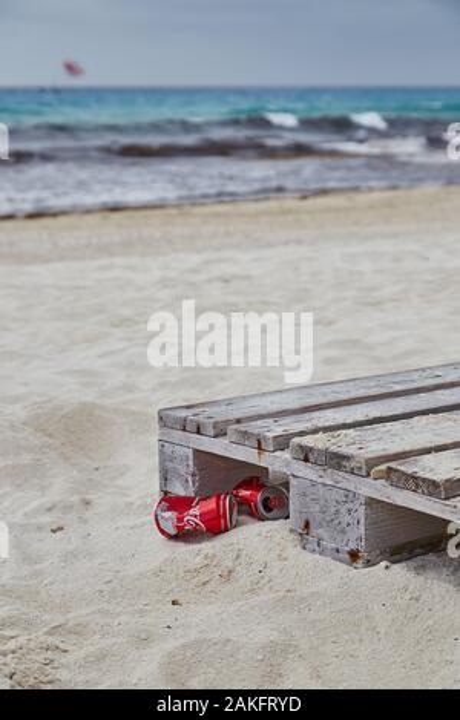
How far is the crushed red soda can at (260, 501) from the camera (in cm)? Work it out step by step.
Endpoints: (232, 490), (289, 510)
True size: about 16.9 cm
Size in the image = sqrt((289 - 232)^2 + (510 - 490)^2) = 60 px
Focal length: about 1180 px
Depth = focal length * true size / size in the image = 1180 * 16.9 / 60 = 332.4 cm
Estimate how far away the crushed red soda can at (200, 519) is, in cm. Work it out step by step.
Endpoints: (153, 517), (237, 515)
True size: about 23.2 cm
Size in the image = sqrt((237 - 153)^2 + (517 - 515)^2) = 84 px
Depth = focal length * true size / size in the image = 1180 * 23.2 / 84 = 325.9 cm
